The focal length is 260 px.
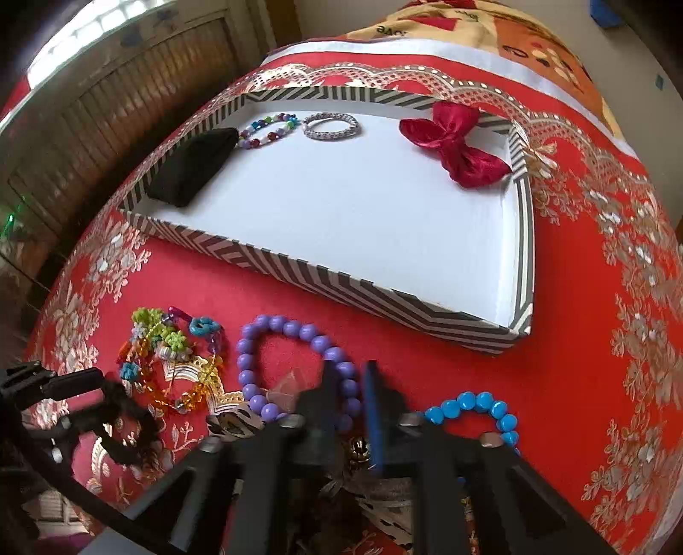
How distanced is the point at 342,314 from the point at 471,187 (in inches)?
5.56

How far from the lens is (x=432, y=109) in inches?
7.41

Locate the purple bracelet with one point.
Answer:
(295, 372)

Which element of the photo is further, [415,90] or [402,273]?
[415,90]

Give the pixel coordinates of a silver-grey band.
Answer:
[331,126]

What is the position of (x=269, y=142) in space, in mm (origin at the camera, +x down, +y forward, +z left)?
(-167, 230, 78)

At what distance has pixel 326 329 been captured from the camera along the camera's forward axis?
5.53 inches

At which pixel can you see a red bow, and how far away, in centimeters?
[453, 145], 17.1 centimeters

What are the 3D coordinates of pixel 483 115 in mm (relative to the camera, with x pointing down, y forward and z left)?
(-182, 180, -135)

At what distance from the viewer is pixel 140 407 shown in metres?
0.12

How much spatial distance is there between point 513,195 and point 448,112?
0.348 feet

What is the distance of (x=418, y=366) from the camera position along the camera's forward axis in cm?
12.7

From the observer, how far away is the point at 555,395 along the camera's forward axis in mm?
109

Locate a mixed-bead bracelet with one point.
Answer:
(267, 130)

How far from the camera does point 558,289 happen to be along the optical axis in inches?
5.35

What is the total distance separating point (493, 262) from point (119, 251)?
13.27 inches

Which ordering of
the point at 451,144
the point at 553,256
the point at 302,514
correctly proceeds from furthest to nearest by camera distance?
1. the point at 451,144
2. the point at 553,256
3. the point at 302,514

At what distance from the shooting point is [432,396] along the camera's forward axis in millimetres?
120

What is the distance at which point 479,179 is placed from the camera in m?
0.17

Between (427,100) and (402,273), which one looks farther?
(427,100)

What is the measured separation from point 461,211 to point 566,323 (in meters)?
0.11
